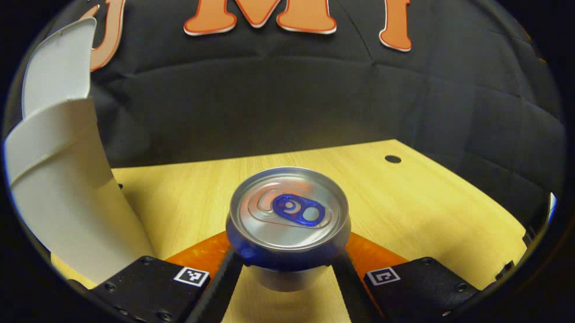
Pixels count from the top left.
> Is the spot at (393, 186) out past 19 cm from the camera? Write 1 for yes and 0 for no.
1
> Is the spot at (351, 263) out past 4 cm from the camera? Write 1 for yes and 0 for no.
1
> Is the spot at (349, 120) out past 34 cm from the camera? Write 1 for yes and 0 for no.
1
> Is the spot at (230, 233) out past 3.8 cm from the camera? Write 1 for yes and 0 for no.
1
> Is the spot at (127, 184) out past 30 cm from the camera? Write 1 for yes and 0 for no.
1
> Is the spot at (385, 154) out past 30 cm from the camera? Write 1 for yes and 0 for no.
1
